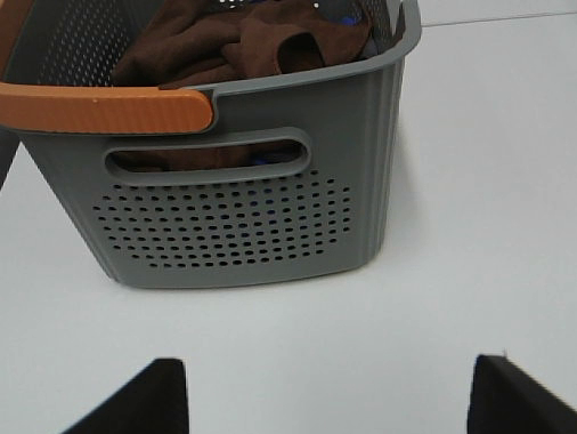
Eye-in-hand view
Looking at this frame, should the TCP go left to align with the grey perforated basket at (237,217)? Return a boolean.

true

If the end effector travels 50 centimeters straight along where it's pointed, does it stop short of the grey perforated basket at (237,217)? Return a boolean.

false

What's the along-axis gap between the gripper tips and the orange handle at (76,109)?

20.6 centimeters ahead.

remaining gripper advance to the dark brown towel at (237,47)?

Approximately 34.4 centimeters.

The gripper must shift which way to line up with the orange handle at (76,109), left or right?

The answer is left.

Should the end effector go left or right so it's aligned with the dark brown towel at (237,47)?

Left, I think.

